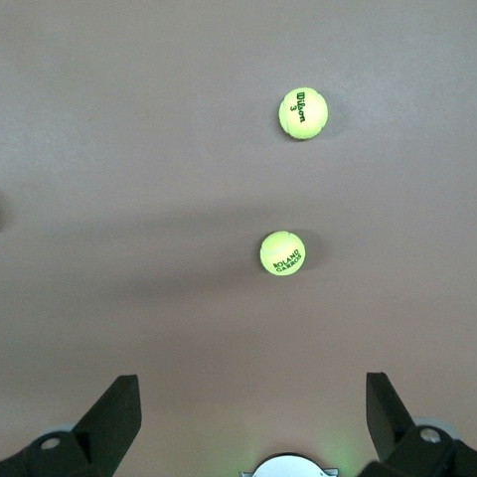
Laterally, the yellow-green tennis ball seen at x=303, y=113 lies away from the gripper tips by 0.048 meters right.
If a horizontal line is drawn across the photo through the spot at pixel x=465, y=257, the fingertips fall below it.
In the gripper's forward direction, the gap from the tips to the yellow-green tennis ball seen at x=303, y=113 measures 0.384 meters.
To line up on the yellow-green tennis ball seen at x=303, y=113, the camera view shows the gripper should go up.
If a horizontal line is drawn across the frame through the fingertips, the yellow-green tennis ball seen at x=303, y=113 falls above it.
